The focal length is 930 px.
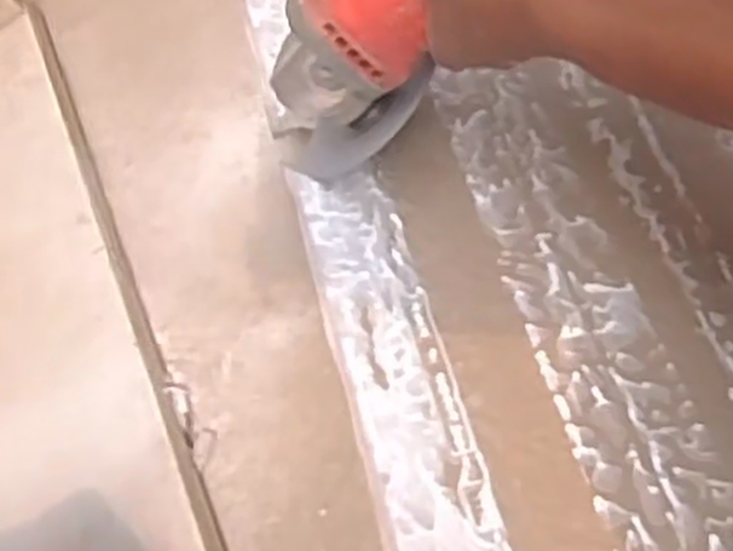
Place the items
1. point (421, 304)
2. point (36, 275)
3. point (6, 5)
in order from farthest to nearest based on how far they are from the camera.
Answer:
point (6, 5)
point (36, 275)
point (421, 304)

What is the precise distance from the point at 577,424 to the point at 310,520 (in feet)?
0.532

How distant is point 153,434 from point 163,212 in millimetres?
173

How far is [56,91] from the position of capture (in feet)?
2.482

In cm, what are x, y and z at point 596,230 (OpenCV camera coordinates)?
(12.7, -2.4, 49.9)

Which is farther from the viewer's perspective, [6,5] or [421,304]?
[6,5]

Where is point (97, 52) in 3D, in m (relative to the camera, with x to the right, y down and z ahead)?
(-0.209, -0.177, 0.780)

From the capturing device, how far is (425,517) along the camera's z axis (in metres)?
0.417

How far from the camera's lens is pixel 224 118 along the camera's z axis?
2.212 feet

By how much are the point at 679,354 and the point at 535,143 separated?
159 mm

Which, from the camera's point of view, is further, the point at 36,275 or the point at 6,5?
the point at 6,5

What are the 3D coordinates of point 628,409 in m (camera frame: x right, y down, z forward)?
(0.127, 0.065, 0.438)

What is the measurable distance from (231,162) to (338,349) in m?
0.224

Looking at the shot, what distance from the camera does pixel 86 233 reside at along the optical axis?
652mm

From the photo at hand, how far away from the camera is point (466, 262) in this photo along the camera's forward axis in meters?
0.497

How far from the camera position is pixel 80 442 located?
1.902ft

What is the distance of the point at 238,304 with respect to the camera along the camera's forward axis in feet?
1.953

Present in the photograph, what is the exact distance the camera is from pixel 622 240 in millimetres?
496

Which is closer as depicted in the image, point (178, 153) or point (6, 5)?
point (178, 153)

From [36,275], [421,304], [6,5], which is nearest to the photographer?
[421,304]

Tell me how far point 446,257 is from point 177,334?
0.196m

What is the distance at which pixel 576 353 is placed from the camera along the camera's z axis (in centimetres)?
45.8

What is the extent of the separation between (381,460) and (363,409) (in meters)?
0.028
